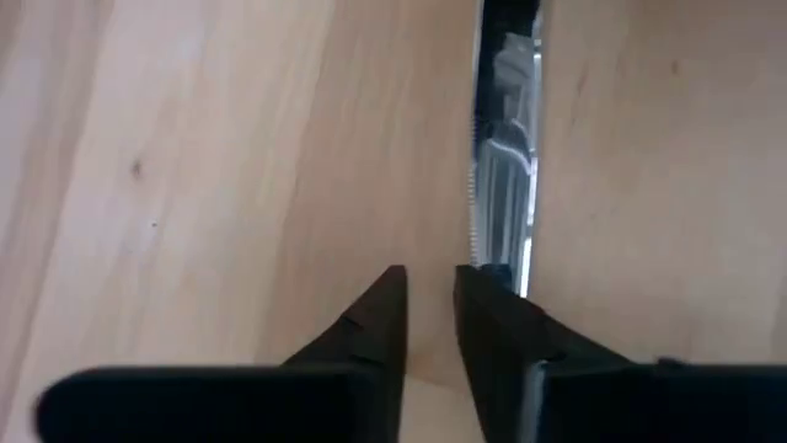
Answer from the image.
I need to move sideways to line up with the serrated blade near (504, 185), and the move is 2.2 cm right.
In the wrist camera image, pointing straight at the serrated blade near (504, 185) requires the gripper to move up.
To be level with the serrated blade near (504, 185), the gripper must still advance 1.8 cm.
